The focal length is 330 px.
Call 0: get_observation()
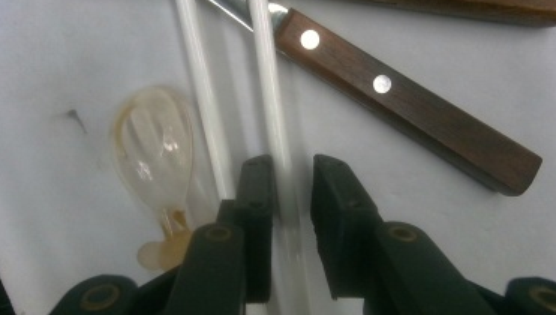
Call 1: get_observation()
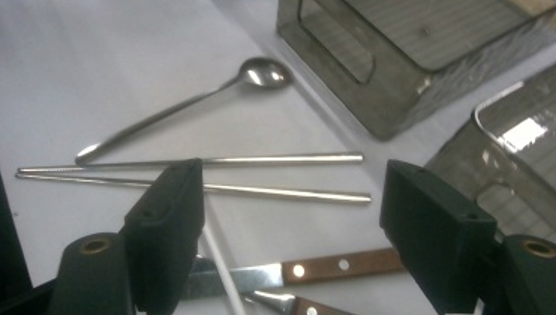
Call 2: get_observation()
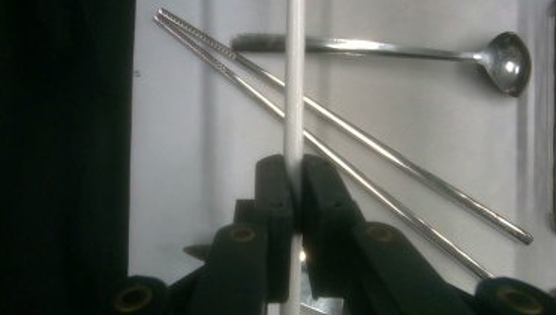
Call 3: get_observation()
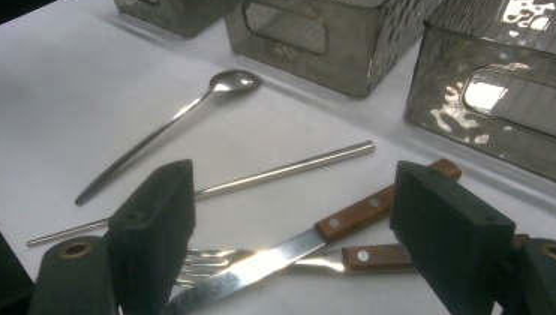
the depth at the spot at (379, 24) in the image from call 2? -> 18.2 cm
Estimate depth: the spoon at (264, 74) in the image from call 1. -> 26.9 cm
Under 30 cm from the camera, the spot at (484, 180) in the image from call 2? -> Yes
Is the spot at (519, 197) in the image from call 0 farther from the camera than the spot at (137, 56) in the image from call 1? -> No
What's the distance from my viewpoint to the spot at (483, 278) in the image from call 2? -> 19.5 cm
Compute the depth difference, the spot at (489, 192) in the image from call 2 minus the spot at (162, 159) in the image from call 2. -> 4.5 cm
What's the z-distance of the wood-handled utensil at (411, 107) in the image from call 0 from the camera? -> 10.7 cm
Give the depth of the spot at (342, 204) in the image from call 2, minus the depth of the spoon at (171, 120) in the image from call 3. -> -19.0 cm
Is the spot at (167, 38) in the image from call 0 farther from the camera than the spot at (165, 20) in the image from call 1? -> No
